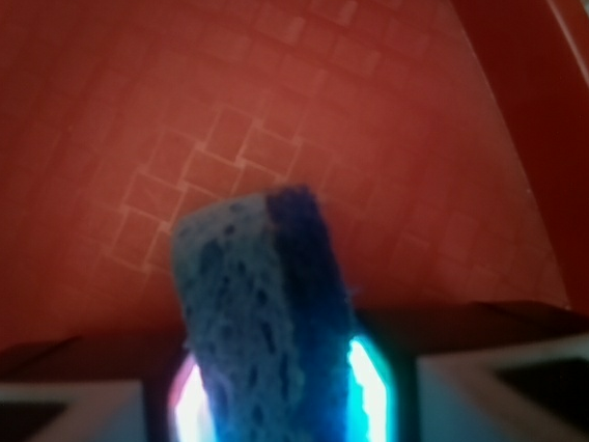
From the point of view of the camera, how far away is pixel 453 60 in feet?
0.254

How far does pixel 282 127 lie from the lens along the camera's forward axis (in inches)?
2.76

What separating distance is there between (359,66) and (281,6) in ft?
0.069

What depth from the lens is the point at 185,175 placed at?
0.066 m

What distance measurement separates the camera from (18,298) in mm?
60

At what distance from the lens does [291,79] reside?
0.233 ft

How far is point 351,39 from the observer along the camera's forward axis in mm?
73

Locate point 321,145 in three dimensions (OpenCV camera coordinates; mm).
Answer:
(6, -16, 71)

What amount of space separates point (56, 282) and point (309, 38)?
0.233 feet

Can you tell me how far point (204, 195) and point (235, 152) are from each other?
1.1 centimetres

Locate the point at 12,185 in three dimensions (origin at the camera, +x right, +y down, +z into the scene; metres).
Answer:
(-0.054, -0.007, 0.061)

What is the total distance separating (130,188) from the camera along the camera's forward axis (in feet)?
0.212

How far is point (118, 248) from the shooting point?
0.209ft

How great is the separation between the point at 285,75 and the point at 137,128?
32 mm

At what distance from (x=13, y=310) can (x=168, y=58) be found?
0.058 m

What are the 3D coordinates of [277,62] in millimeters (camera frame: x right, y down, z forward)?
(-4, -33, 71)

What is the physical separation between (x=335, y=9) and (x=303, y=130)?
0.028 meters

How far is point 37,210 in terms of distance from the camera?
6.1cm
